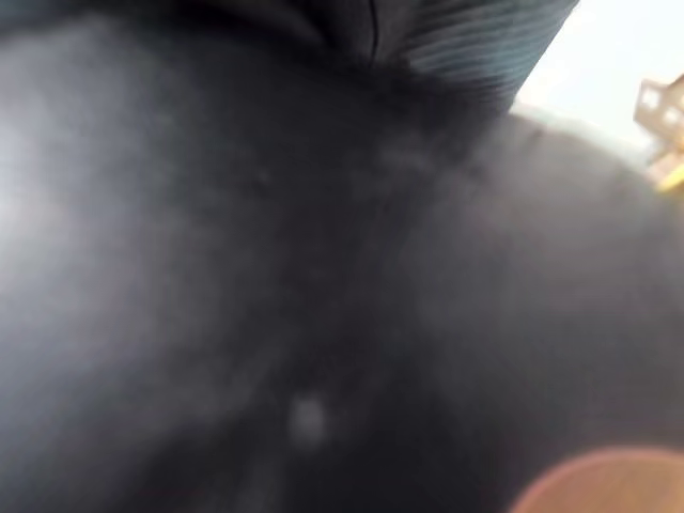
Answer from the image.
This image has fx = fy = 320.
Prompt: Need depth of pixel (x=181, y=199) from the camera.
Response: approx. 6.9 centimeters

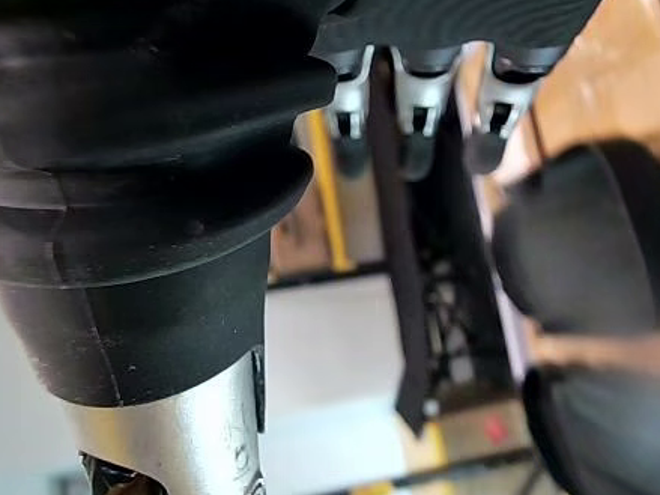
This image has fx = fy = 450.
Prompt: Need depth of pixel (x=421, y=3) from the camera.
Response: approx. 7.6 centimeters

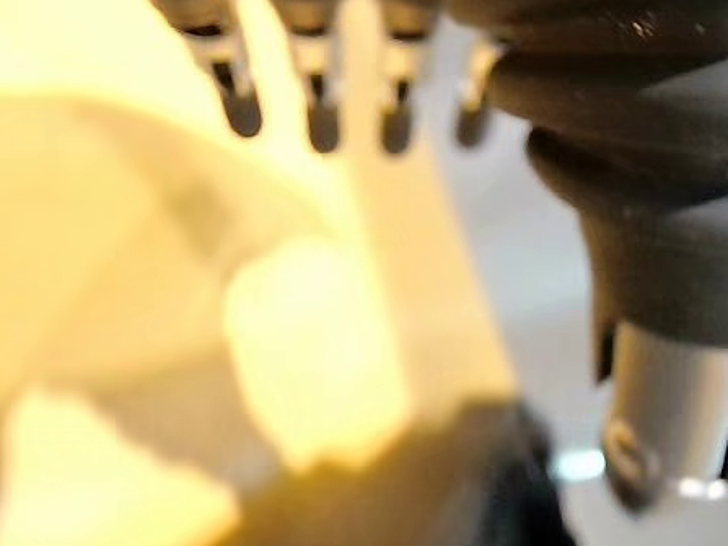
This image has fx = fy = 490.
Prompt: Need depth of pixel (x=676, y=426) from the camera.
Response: approx. 7.0 centimeters

